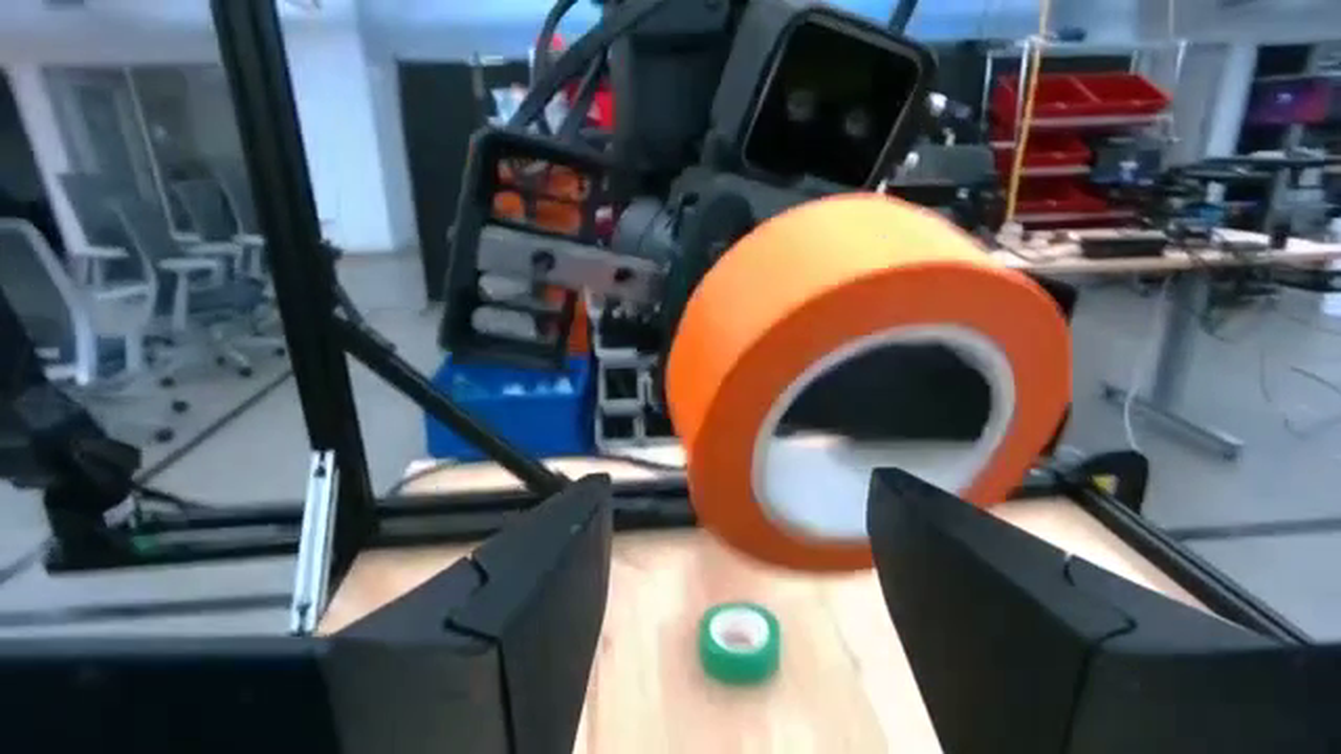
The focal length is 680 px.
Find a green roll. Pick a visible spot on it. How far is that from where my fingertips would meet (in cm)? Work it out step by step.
Where the fingertips would meet: at (739, 498), depth: about 10.9 cm
Green roll: at (738, 627), depth: about 50.6 cm
Ahead = object depth - fingertip depth = 50.6 - 10.9 = 39.7 cm
Right of the fingertips: about 3.8 cm
Down from the fingertips: about 16.4 cm
Distance = sqrt(ahead^2 + right^2 + down^2) = sqrt(39.7^2 + 3.8^2 + 16.4^2) = 43.1 cm
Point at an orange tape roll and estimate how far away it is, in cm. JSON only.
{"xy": [853, 279], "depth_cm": 9.2}
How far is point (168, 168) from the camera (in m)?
4.128
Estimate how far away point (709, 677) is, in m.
0.491
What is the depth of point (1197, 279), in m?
2.542
